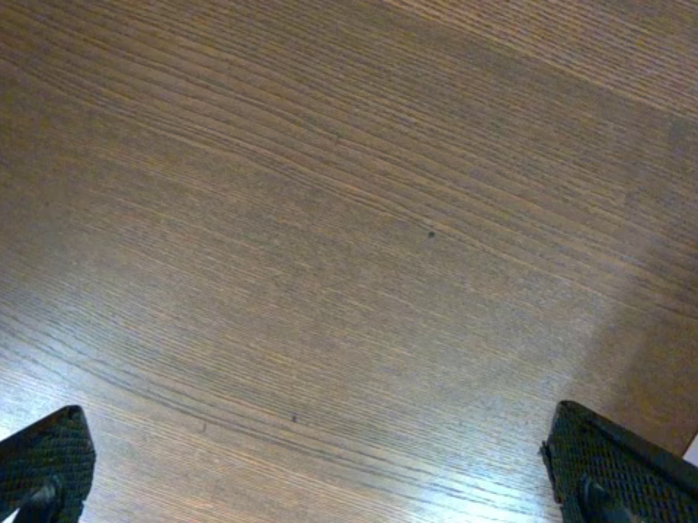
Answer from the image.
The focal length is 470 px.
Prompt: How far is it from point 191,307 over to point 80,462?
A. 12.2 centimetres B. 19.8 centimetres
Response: B.

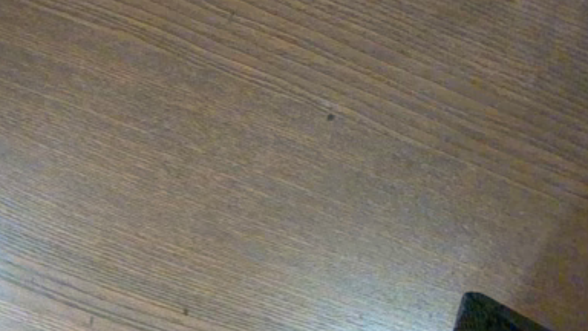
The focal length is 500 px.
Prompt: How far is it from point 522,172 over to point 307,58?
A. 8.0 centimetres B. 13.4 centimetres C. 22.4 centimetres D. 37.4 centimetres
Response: B.

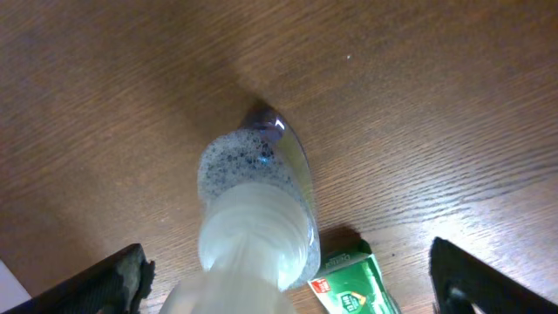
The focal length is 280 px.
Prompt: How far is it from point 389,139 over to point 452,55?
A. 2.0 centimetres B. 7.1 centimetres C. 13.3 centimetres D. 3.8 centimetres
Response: B.

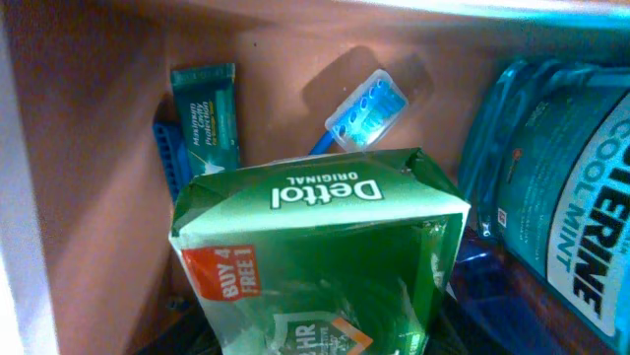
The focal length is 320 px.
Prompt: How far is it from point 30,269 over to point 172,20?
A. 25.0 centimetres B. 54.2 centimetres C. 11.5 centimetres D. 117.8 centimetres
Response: C.

